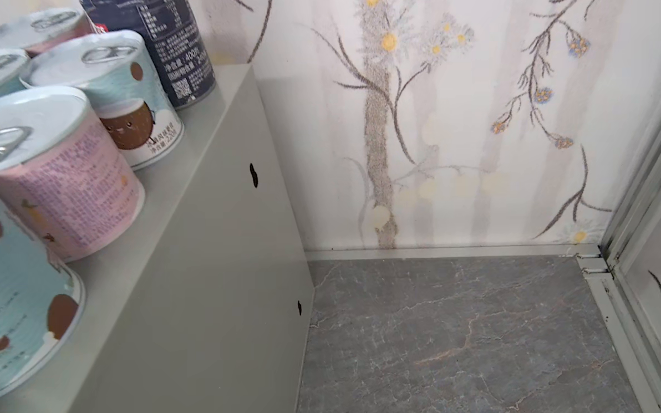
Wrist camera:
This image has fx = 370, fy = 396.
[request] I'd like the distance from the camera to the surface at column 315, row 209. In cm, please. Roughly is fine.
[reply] 65 centimetres
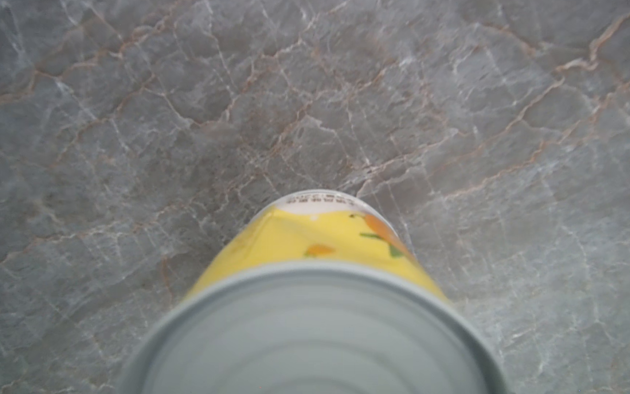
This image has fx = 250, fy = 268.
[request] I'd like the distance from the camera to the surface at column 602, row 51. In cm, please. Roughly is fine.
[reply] 9 centimetres
